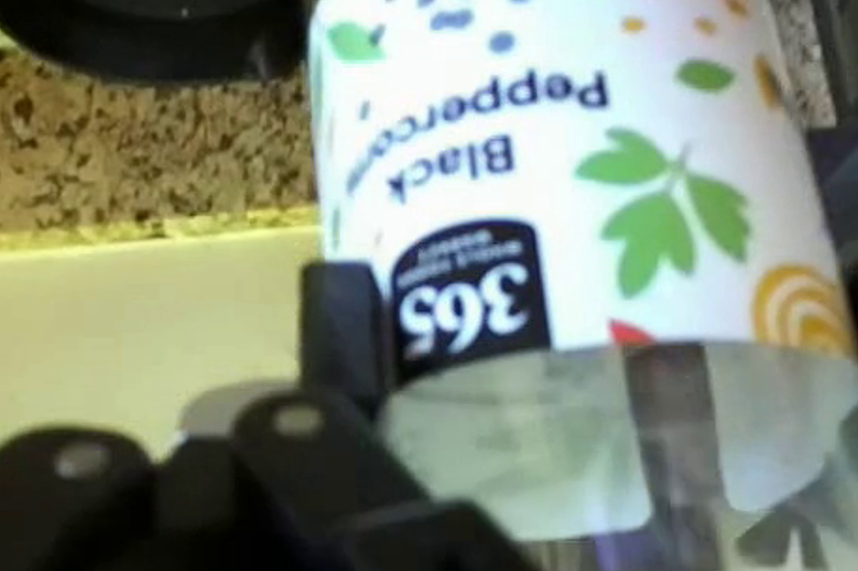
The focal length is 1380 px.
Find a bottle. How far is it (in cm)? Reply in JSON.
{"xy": [558, 138], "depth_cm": 14.8}
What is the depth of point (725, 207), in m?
0.147
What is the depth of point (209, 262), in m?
0.630
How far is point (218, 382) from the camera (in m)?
0.607
